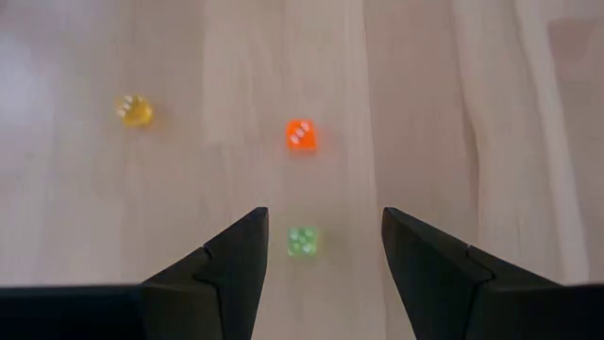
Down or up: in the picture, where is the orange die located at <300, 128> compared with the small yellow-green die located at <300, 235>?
up
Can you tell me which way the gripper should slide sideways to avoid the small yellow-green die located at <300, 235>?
right
